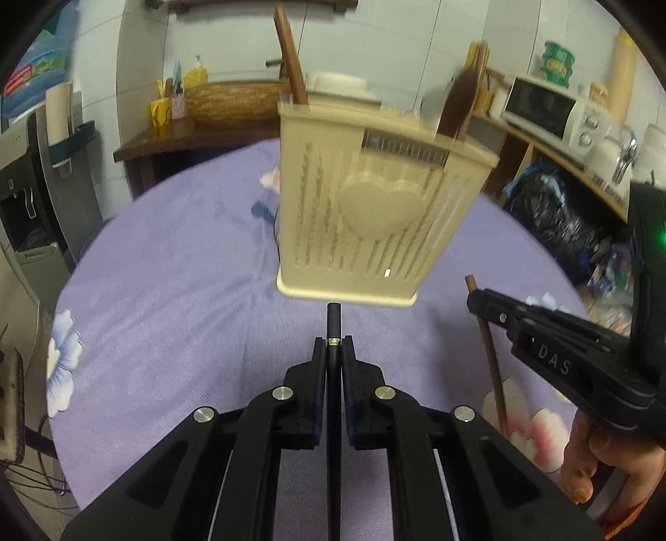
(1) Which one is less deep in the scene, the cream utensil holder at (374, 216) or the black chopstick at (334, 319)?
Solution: black chopstick
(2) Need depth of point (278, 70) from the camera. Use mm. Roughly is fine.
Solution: 782
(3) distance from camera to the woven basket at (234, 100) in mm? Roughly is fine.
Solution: 535
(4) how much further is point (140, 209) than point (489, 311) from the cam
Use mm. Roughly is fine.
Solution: 129
